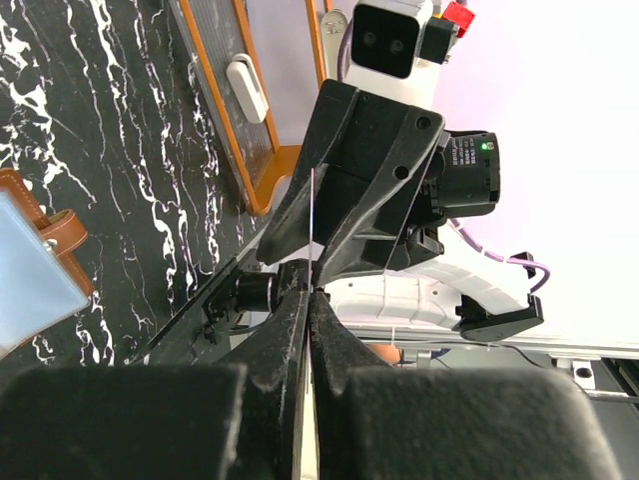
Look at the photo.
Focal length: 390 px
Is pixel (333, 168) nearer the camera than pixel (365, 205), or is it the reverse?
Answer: Pixel (365, 205)
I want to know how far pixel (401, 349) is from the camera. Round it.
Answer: 80 centimetres
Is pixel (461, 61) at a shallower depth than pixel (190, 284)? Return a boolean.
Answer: False
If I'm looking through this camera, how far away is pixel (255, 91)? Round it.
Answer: 60 centimetres
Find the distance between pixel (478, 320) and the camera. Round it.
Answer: 52 centimetres
